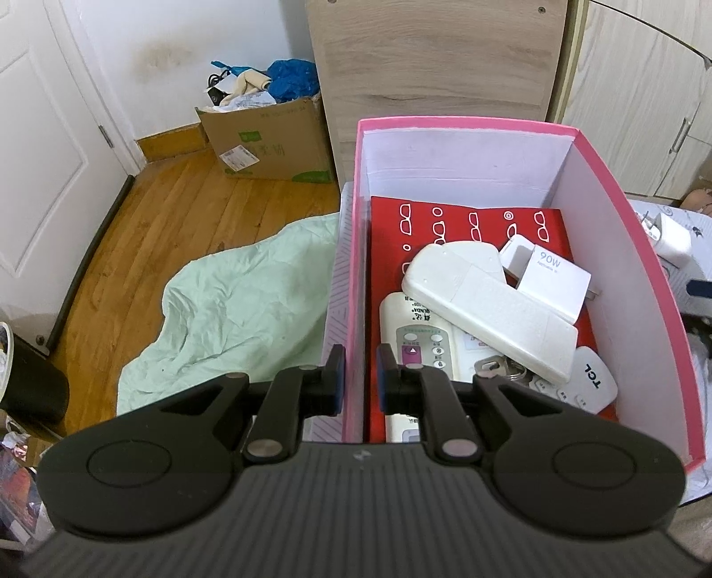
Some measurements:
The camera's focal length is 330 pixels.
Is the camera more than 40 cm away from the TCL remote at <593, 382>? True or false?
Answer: False.
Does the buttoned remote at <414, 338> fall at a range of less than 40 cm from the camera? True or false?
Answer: True.
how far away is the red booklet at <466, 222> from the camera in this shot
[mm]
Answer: Its depth is about 295 mm.
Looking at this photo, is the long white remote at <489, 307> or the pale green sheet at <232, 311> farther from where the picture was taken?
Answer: The pale green sheet is more distant.
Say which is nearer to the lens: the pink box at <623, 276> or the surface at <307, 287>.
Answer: Going with the pink box at <623, 276>.
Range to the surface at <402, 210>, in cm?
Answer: It's about 29.2 cm away.
